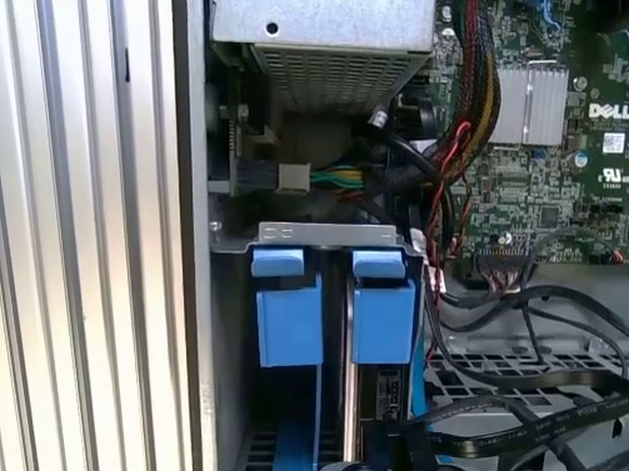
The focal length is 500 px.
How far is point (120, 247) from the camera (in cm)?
30.5
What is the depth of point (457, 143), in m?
0.233
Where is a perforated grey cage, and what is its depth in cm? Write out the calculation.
Position in the image: (337, 45)
Edges: (251, 48), (432, 48)
Apparent size = 432 − 251 = 181 px
Real size ≈ 5.1 cm
Distance from the camera = focal length × real size ÷ apparent size = 500 × 5.1 ÷ 181 = 14.1 cm
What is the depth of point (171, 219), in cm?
30.5
